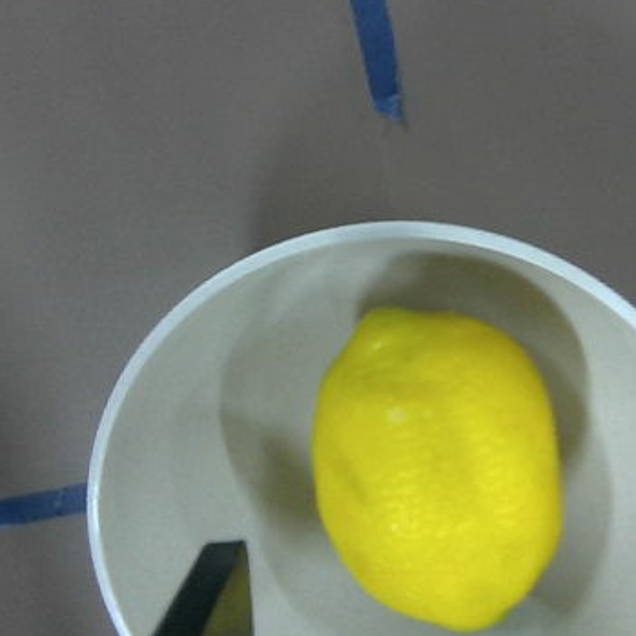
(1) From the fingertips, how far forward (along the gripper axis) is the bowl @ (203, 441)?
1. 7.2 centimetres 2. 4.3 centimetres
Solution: 1.
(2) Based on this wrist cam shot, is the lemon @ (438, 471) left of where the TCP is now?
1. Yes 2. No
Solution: 1.
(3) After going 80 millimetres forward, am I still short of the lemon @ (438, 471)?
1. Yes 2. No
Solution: 2.
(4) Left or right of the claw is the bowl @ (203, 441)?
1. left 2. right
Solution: 1.
